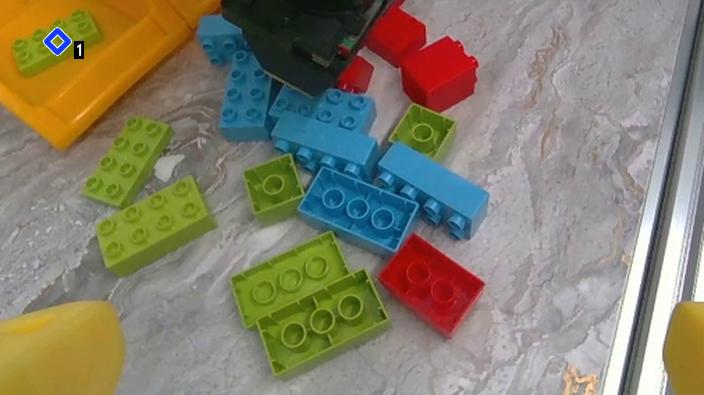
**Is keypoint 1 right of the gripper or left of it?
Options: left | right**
left

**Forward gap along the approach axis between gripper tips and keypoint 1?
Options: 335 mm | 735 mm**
335 mm

